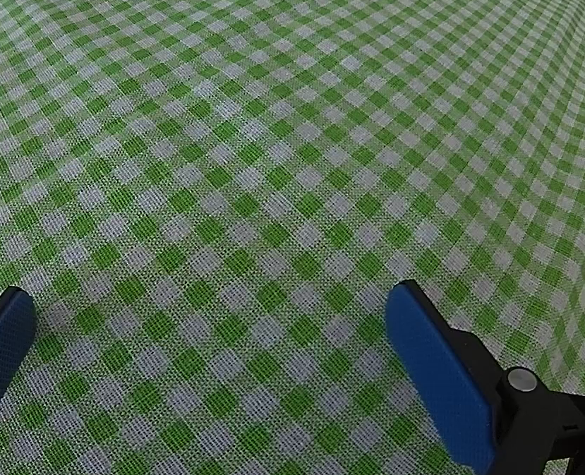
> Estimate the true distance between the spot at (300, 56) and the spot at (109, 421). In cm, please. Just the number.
15.0
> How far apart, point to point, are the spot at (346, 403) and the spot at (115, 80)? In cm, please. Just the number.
14.0
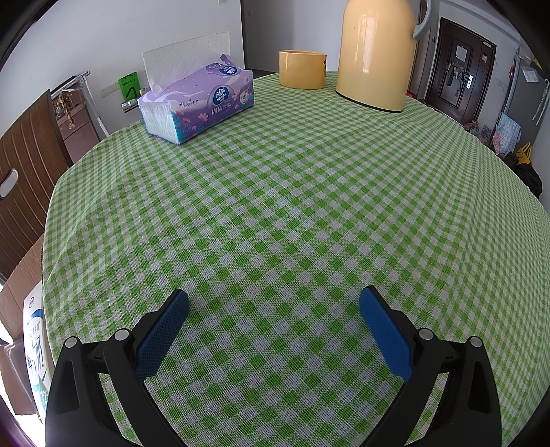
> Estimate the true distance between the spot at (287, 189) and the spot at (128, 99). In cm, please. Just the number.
264.0
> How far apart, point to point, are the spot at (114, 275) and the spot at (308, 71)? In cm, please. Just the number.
39.7
